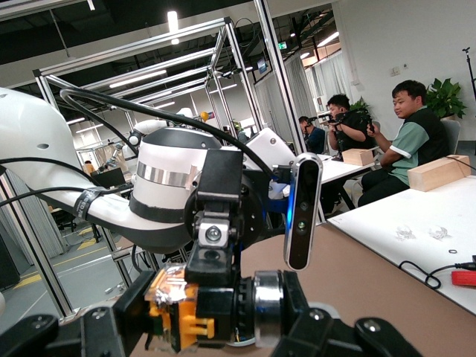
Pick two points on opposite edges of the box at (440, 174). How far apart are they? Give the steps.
Physical span ≈ 12.5 cm
Endpoints: (435, 160), (444, 184)
Span in pixels = √((444 - 435)² + (184 - 160)²) = 26 px
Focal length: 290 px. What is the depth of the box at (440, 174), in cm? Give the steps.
Depth = focal length · physical span / span in pixels = 290 · 12.5 / 26 = 139.4 cm
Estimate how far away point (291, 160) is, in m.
0.29
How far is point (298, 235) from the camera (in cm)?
25.3
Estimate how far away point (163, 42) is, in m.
1.85
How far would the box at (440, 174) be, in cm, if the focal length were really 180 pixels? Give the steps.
Depth = focal length · physical span / span in pixels = 180 · 12.5 / 26 = 86.5 cm
